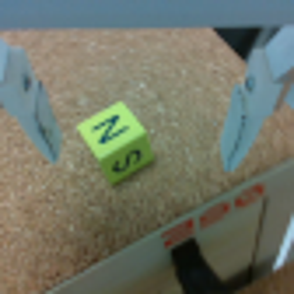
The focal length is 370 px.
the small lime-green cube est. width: 3.2 cm
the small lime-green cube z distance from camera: 22.3 cm
